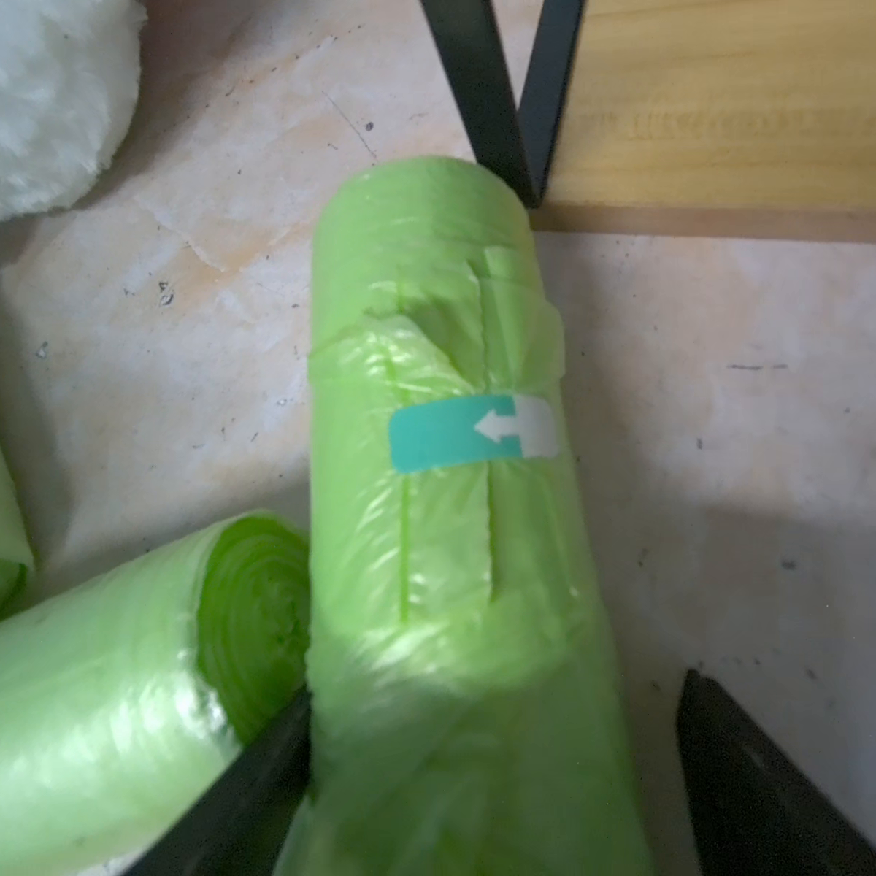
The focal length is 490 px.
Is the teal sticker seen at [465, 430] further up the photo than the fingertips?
Yes.
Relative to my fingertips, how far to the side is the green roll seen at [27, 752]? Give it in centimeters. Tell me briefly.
Should be 9.1 centimetres to the left.
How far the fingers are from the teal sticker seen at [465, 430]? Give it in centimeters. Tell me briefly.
5.4 centimetres.
